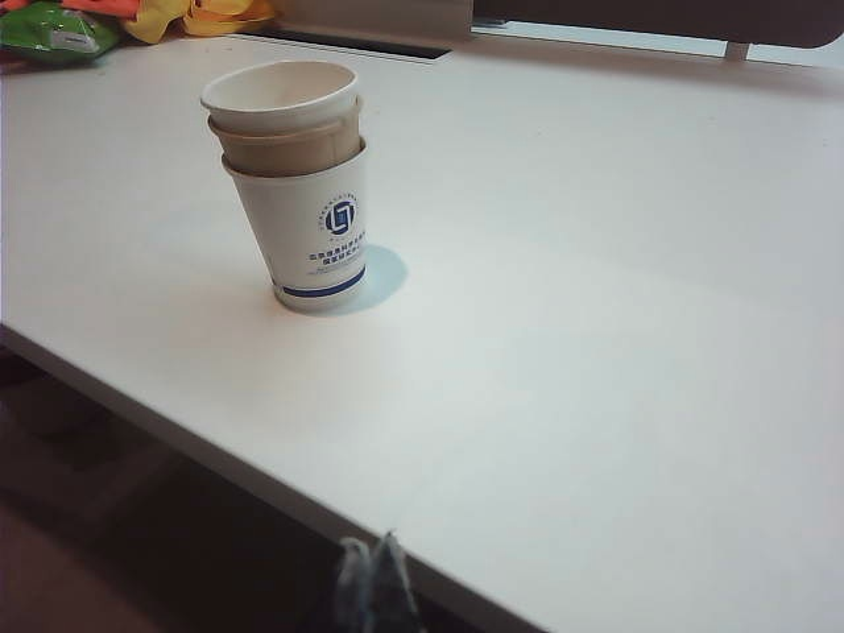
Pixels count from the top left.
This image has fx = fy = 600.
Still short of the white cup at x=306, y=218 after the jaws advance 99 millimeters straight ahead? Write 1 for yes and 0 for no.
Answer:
1
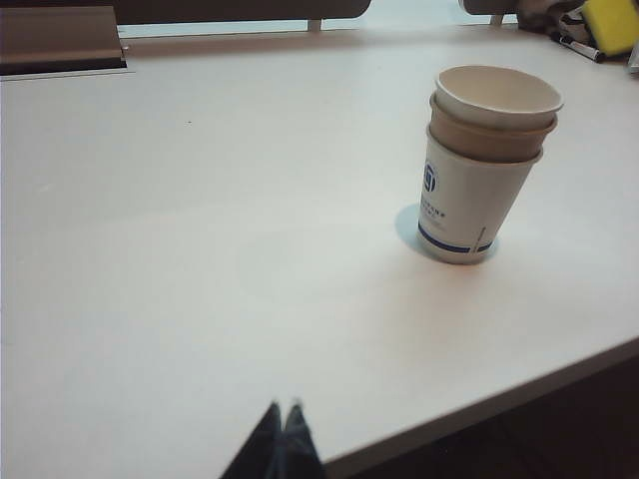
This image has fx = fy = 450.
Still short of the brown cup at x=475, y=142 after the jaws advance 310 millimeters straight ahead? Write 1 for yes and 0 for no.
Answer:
0
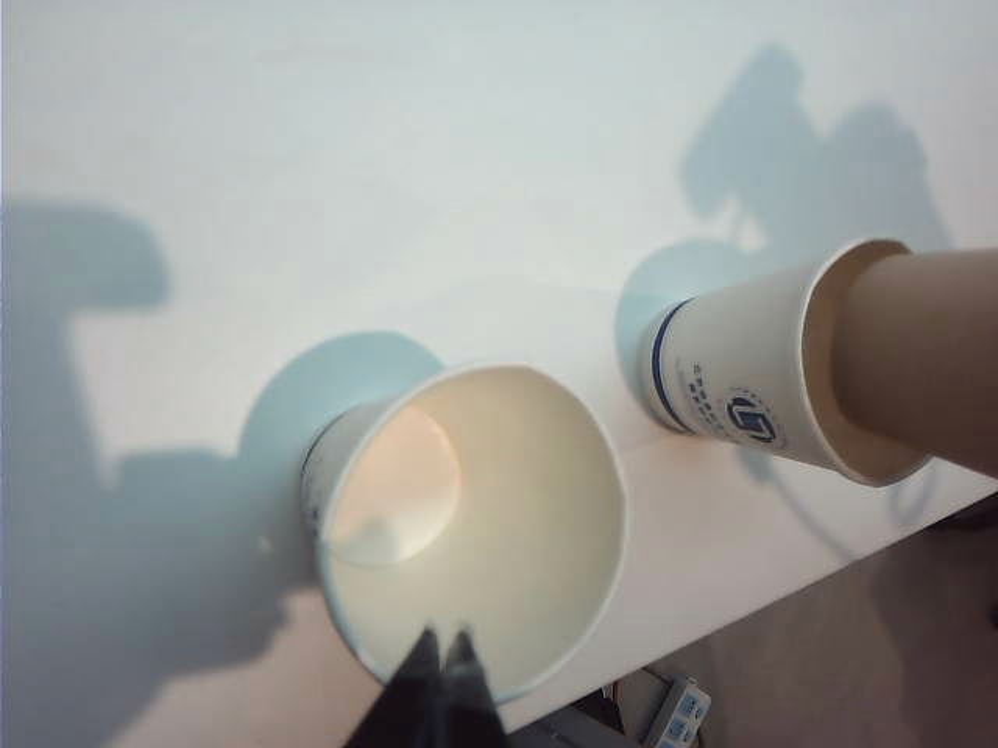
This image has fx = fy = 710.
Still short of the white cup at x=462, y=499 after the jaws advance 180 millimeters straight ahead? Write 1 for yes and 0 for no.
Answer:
0
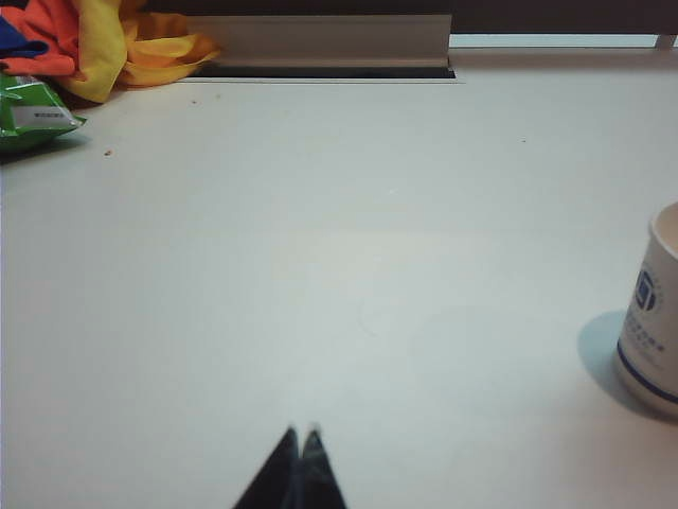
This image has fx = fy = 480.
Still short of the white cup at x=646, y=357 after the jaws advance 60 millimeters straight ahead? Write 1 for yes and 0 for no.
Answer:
1
